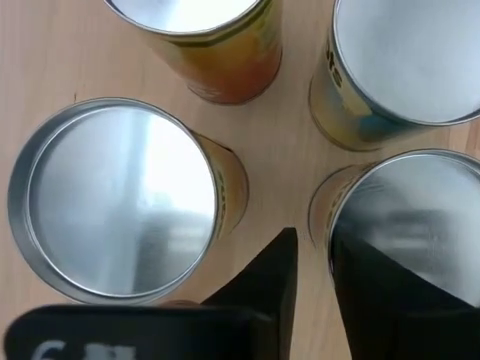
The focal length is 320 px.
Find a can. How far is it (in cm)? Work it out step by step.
Pixel: (130, 188)
Edge pixels: (41, 278), (184, 126)
Span in pixels = sqrt((184 - 41)**2 + (278 - 126)**2) = 209 px
True span ~ 6.9 cm
Distance = focal length * true span / span in pixels = 320 * 6.9 / 209 = 10.6 cm
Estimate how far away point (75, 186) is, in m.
0.11
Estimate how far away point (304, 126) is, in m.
0.23
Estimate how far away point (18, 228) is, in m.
0.10
